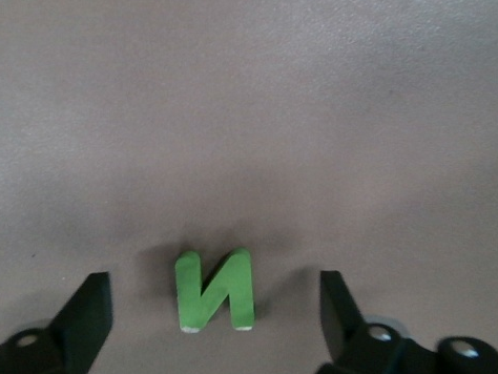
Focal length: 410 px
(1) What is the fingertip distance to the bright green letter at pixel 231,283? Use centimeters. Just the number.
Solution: 1.1
